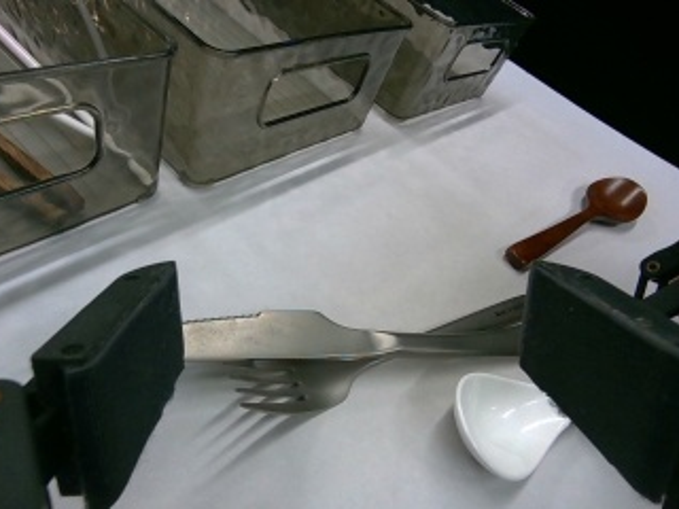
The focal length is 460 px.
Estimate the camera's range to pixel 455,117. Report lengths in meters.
0.395 m
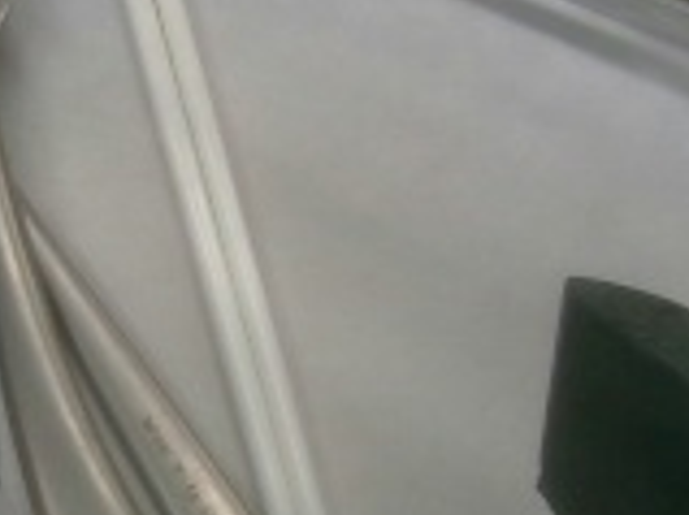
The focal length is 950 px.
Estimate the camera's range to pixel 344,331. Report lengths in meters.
0.188 m
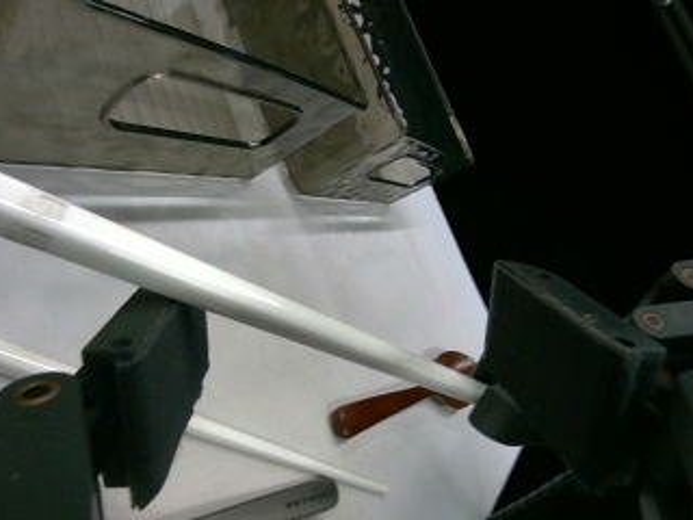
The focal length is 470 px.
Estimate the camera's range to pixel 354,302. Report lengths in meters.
0.298 m
